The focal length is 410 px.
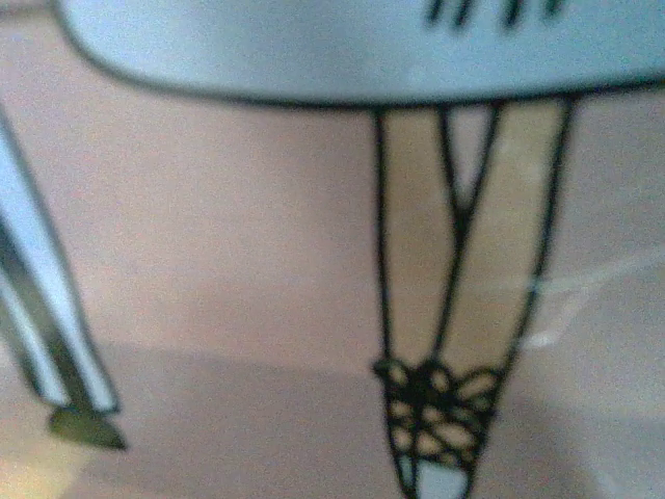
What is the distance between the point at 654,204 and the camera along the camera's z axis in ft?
0.309

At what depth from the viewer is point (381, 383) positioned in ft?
0.456

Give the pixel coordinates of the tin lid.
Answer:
(260, 229)

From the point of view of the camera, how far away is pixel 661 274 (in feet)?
0.332

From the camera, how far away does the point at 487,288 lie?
0.116 meters

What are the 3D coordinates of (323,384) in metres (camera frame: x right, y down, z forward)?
(-0.002, 0.048, 0.146)

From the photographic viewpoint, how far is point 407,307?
0.410 feet

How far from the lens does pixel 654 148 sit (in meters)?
0.089

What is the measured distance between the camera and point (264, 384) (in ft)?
0.501

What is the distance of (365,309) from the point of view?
0.424 feet
